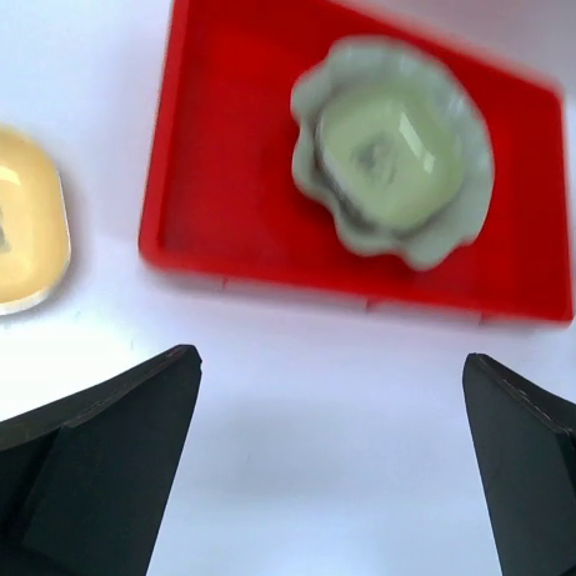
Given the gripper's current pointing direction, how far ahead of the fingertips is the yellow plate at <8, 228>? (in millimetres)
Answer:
~199 millimetres.
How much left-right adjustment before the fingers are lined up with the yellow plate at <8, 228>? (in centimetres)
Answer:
Left 25.9 centimetres.
